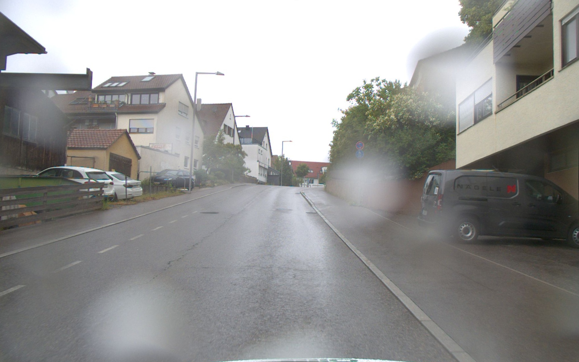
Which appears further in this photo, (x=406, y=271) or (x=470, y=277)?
(x=406, y=271)

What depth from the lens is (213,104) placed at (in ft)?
242

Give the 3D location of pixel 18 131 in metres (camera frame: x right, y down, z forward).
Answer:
(-12.79, -2.08, 22.59)

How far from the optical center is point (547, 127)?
43.4ft

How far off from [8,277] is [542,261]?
29.4 feet

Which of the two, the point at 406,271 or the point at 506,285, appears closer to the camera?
the point at 506,285

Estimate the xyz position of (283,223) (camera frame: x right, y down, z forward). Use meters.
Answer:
(-0.36, 1.42, 15.97)

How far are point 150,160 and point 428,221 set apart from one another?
26816 mm

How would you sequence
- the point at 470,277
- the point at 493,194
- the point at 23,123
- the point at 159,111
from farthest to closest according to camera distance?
the point at 159,111, the point at 23,123, the point at 493,194, the point at 470,277

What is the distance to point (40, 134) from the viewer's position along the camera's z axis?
24.1m

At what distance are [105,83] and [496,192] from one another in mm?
48330

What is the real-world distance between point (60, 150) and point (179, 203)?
7606mm

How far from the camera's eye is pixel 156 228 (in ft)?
44.9

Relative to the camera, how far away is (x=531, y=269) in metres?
8.31

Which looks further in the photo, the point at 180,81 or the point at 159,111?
the point at 180,81

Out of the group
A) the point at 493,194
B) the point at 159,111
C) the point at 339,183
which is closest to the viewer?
the point at 493,194

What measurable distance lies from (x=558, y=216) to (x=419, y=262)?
5998 mm

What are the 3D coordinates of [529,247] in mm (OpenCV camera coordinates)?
(5647, 1590, 11656)

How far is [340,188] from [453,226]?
22909mm

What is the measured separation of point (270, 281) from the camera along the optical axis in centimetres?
712

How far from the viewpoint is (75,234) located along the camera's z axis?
38.6 ft

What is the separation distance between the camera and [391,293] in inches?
258

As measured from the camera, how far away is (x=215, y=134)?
192 ft
